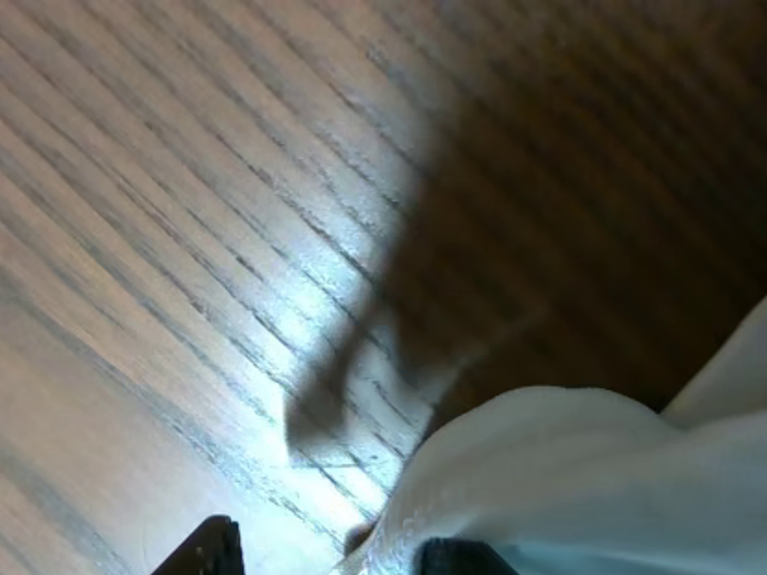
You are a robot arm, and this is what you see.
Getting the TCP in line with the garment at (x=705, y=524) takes 5.5 centimetres right and 0.9 centimetres up.
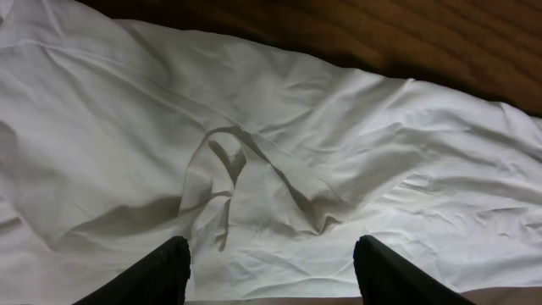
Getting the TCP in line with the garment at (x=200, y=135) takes 4.2 centimetres left and 1.0 centimetres up.
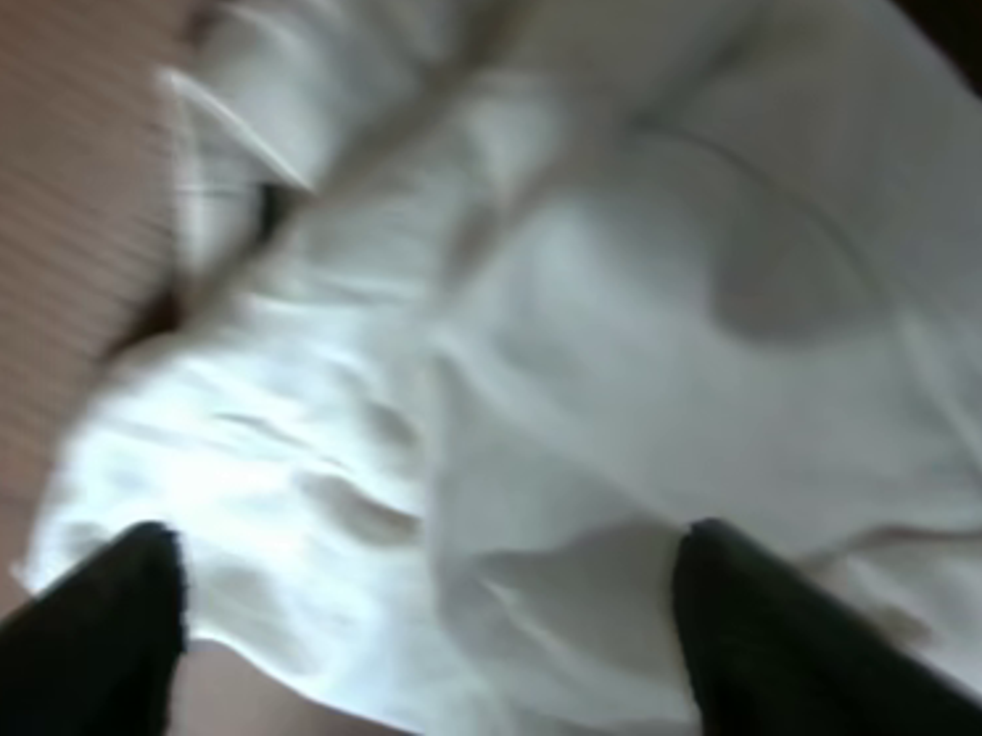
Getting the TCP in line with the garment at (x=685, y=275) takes 3.8 centimetres right and 1.5 centimetres up.
